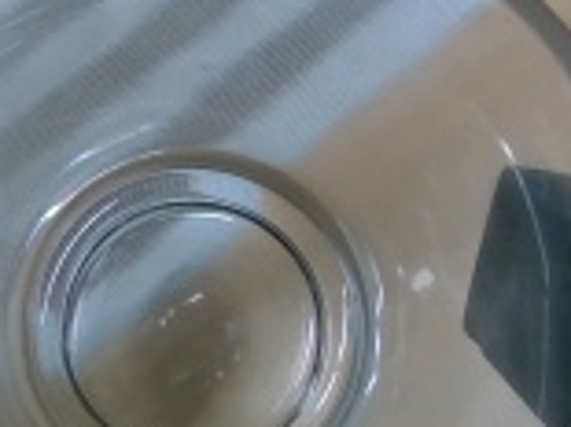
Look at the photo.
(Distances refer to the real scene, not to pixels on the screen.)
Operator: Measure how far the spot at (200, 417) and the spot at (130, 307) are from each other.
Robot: Best guess: 21 mm.
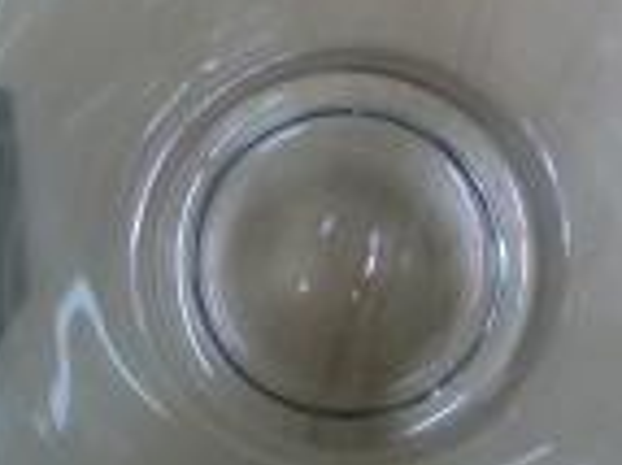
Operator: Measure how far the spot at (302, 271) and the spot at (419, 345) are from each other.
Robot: Best guess: 20 mm.
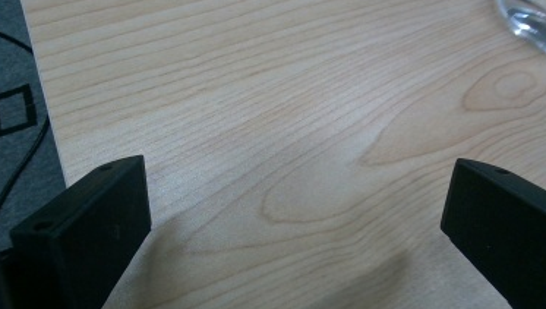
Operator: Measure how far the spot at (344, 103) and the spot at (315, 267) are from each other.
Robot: Best guess: 68 mm.
